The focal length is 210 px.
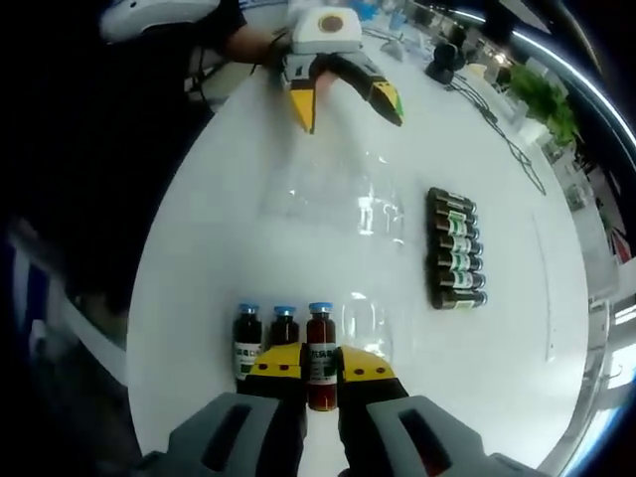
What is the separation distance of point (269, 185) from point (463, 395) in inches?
11.09

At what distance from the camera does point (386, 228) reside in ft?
0.61

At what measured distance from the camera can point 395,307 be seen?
0.16 m

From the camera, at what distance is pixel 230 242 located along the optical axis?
0.15 metres

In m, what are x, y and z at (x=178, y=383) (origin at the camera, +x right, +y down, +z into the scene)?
(-0.116, 0.107, 0.104)

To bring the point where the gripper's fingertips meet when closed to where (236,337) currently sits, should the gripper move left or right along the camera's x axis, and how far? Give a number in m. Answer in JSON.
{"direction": "left", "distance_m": 0.075}

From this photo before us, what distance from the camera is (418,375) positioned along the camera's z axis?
142 millimetres

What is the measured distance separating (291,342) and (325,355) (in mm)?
31

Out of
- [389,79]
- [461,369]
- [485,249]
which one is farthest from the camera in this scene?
[389,79]

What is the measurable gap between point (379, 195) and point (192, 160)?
198mm

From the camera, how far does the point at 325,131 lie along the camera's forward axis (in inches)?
8.60

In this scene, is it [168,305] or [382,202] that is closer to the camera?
[168,305]

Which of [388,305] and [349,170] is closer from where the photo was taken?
[388,305]

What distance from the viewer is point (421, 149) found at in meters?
0.24

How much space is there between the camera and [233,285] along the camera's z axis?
14.3 centimetres

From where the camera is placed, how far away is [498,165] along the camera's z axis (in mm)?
298

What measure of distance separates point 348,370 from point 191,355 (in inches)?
4.68

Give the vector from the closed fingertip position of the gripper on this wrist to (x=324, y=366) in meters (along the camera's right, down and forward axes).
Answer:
(-0.014, 0.010, -0.028)

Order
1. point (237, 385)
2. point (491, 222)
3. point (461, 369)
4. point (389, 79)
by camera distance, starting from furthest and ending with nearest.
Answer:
point (389, 79) → point (491, 222) → point (461, 369) → point (237, 385)

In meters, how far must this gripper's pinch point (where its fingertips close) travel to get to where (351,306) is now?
0.03

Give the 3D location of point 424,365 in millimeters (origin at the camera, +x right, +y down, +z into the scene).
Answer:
(82, 104, 146)

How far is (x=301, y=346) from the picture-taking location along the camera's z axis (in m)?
0.10

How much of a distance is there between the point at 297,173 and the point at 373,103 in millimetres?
105

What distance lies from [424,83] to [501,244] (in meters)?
0.42

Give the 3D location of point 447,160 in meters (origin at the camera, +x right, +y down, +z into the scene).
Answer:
(0.169, -0.119, 0.250)

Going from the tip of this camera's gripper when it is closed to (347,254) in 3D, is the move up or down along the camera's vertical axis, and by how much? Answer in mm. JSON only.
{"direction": "up", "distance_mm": 47}

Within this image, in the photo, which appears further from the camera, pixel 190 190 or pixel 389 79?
pixel 389 79
